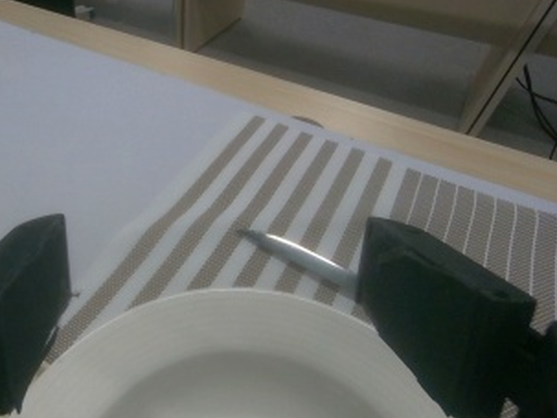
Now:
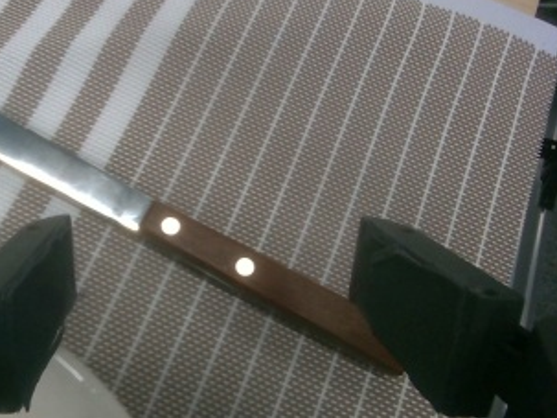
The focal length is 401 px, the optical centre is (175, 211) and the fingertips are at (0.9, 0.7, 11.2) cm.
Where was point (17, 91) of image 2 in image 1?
[306, 238]
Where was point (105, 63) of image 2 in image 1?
[352, 228]
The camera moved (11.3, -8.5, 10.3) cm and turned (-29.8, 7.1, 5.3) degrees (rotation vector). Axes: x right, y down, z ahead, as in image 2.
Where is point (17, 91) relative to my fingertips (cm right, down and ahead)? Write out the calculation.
In image 1: (306, 238)
Lens distortion: small
With the camera's turn undone = (306, 238) rotated by (29.8, -7.1, -5.3) degrees = (255, 7)
Disparity in x = 255 − 17 = 238 px
Pixels from centre = 255 − 175 = 80 px
Depth = (focal length × move right − pixels from centre × move ahead) / disparity = (401 × 11.3 − 80 × 10.3) / 238 = (4531.3 − 824) / 238 = 3707.3 / 238 = 15.6 cm
Right of the camera = (x − centre x) × depth / focal length = (17 − 175) × 15.6 / 401 = -6.1 cm
Down from the camera = (y − centre y) × depth / focal length = (91 − 211) × 15.6 / 401 = -4.7 cm
From the fingertips = (right, down, depth) − fingertips = (-6.1, -4.7, 15.6) − (0.9, 0.7, 11.2) = (-7.0, -5.4, 4.4) cm
Between the fingers? no
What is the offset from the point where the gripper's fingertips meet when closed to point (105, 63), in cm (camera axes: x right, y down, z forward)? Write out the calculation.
In image 1: (352, 228)
Lens distortion: small
With the camera's turn undone = (352, 228) rotated by (29.8, -7.1, -5.3) degrees = (304, -8)
Disparity in x = 304 − 105 = 199 px
Pixels from centre = 304 − 175 = 129 px
Depth = (focal length × move right − pixels from centre × move ahead) / disparity = (401 × 11.3 − 129 × 10.3) / 199 = (4531.3 − 1328.7) / 199 = 3202.6 / 199 = 16.1 cm
Right of the camera = (x − centre x) × depth / focal length = (105 − 175) × 16.1 / 401 = -2.8 cm
Down from the camera = (y − centre y) × depth / focal length = (63 − 211) × 16.1 / 401 = -5.9 cm
From the fingertips = (right, down, depth) − fingertips = (-2.8, -5.9, 16.1) − (0.9, 0.7, 11.2) = (-3.7, -6.6, 4.9) cm
Between the fingers? no
